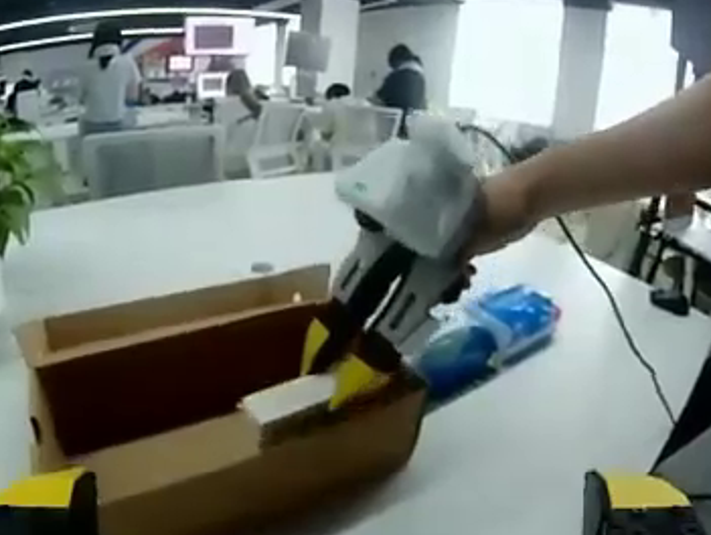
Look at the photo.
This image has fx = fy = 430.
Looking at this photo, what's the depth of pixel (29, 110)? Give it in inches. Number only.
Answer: 152
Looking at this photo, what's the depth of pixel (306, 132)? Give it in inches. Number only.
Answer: 124
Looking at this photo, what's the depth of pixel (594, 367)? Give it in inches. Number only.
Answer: 20
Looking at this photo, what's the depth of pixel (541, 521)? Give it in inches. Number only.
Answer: 11
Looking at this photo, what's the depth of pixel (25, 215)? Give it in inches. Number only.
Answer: 17
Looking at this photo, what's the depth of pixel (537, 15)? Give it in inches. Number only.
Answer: 178
